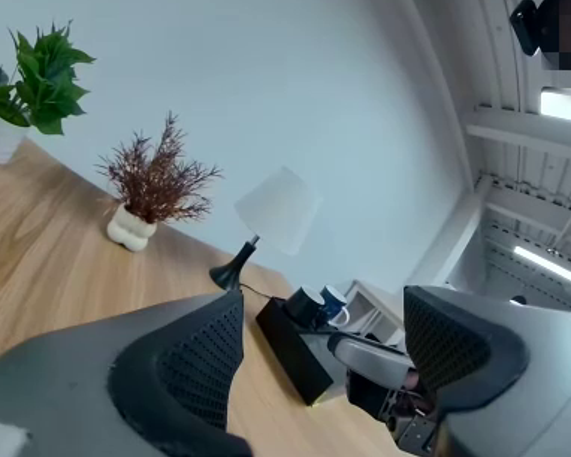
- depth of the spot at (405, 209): 174.3 centimeters.
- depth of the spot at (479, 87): 136.5 centimeters.
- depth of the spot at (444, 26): 101.0 centimeters.
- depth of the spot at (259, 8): 71.5 centimeters.
